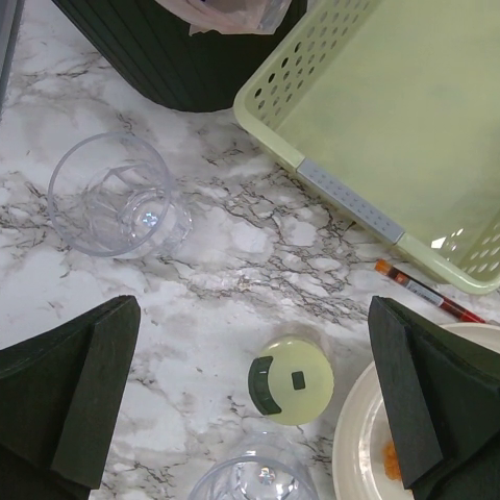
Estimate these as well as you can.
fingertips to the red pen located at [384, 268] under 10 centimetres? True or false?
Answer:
false
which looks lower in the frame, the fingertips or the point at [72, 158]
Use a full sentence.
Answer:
The fingertips are lower in the frame.
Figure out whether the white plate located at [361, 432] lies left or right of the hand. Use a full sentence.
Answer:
Horizontally, the white plate located at [361, 432] is offset from the gripper to the right.
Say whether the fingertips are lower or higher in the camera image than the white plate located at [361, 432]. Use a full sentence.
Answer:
The fingertips are higher in the camera image.
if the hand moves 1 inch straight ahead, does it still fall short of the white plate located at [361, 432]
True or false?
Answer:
false
